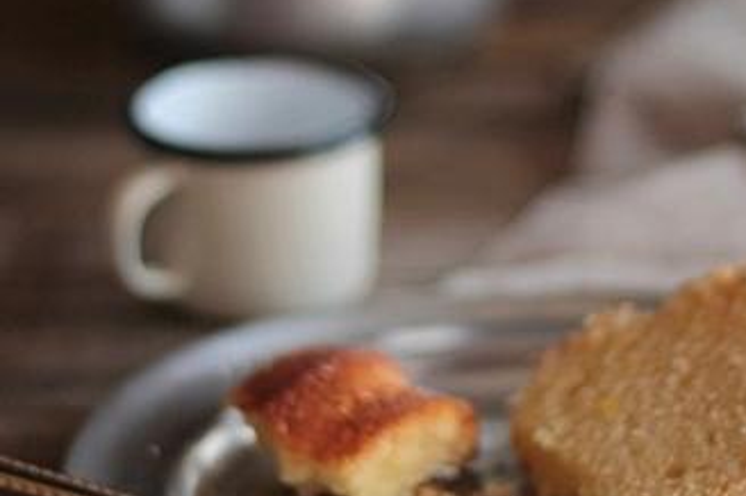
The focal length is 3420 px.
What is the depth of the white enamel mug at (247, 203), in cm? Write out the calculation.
Edge pixels: (112, 193), (382, 191)
True size ~ 8.7 cm
Size in the image = sqrt((382 - 112)**2 + (193 - 191)**2) = 270 px
Depth = focal length * true size / size in the image = 3420 * 8.7 / 270 = 110.2 cm
